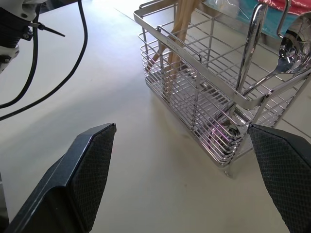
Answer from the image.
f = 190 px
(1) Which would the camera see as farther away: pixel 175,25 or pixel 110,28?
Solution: pixel 110,28
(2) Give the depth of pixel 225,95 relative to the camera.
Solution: 16.3 centimeters
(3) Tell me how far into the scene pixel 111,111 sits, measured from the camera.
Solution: 33.9 centimeters
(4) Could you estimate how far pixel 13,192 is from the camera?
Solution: 26.2 centimeters
